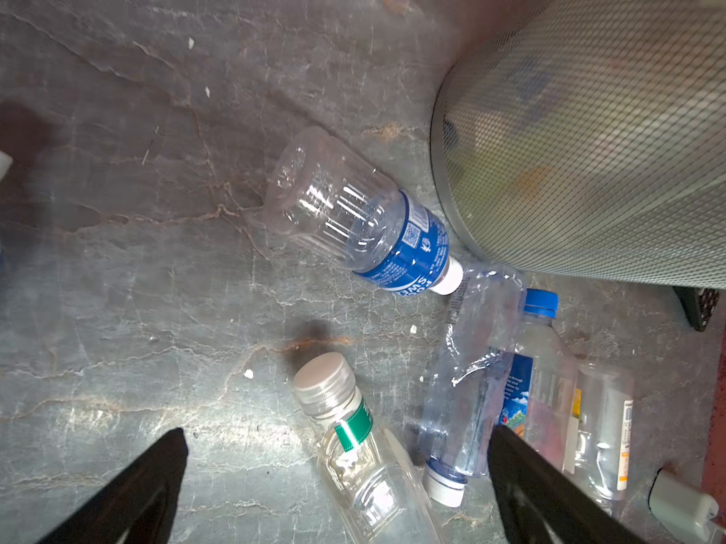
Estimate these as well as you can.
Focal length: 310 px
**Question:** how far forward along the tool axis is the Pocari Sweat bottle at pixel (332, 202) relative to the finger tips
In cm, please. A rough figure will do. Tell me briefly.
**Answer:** Around 10 centimetres forward.

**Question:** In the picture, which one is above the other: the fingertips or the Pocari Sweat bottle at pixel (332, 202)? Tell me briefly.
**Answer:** In the picture, the Pocari Sweat bottle at pixel (332, 202) is above the fingertips.

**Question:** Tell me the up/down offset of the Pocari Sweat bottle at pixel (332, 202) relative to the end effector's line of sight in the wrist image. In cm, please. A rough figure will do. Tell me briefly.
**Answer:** The Pocari Sweat bottle at pixel (332, 202) is 4 centimetres up.

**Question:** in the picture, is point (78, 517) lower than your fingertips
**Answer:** Yes.

